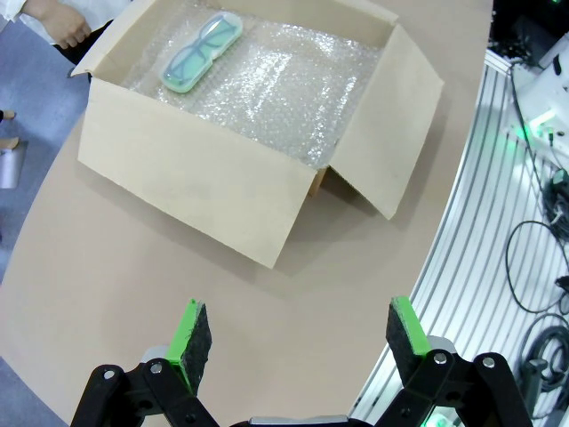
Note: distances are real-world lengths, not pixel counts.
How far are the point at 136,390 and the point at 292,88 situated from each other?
44.1 cm

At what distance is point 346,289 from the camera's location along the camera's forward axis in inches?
15.73

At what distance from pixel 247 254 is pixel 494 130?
613 mm

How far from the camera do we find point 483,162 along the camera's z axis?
58.3cm

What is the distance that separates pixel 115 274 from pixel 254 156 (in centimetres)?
25.9

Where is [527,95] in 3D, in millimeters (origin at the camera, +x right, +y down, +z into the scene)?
(577, -291, 569)

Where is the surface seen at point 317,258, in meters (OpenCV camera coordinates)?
(0.043, 0.051, 0.408)

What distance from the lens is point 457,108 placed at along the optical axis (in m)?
0.45

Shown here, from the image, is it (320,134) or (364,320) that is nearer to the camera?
(364,320)

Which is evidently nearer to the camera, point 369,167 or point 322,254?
point 369,167

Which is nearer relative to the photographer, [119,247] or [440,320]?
[119,247]

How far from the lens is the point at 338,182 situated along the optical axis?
0.43 m

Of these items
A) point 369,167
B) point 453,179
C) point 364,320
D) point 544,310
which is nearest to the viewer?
point 369,167

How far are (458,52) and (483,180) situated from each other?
26.2cm

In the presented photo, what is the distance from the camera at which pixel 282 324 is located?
392 millimetres

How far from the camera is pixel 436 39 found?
1.575 ft

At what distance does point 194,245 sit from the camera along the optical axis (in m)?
0.41

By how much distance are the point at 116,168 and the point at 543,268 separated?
32.43 inches

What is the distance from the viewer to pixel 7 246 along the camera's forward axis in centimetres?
136.8

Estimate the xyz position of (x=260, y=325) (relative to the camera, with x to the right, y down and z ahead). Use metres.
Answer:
(-0.029, 0.135, 0.392)

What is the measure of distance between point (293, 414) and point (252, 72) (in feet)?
1.60

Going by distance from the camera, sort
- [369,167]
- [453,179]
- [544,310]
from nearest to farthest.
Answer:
[369,167] → [453,179] → [544,310]

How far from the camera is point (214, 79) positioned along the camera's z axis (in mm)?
454
